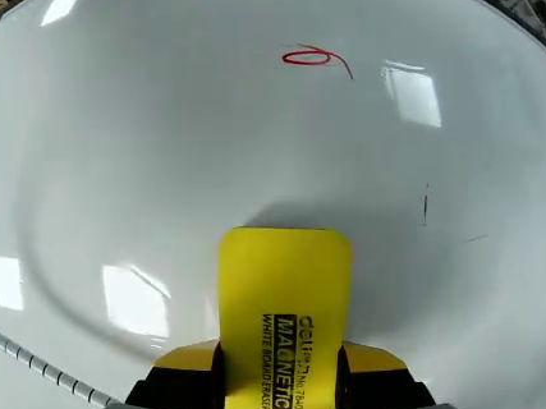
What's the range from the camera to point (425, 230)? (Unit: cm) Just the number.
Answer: 13.4
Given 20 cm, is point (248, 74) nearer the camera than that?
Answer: yes
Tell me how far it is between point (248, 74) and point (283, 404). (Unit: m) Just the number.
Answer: 0.158
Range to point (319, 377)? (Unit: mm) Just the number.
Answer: 84
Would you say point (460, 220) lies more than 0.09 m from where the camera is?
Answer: yes
